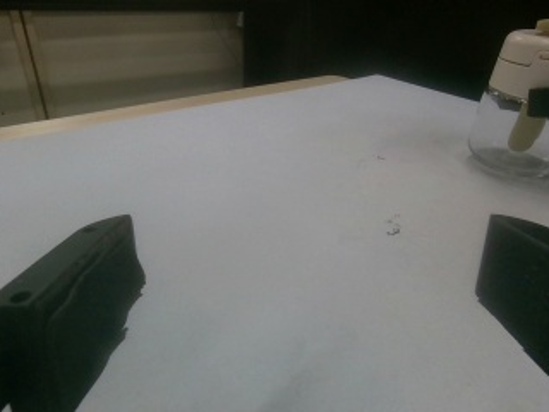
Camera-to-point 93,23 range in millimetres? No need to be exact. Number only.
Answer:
1306
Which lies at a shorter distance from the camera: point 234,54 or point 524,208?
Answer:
point 524,208
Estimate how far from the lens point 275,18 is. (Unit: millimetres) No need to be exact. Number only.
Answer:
1398
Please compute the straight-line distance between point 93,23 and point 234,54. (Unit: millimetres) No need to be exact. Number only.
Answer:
636
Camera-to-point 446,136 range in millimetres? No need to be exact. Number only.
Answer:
445
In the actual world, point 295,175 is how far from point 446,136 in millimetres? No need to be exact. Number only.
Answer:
226
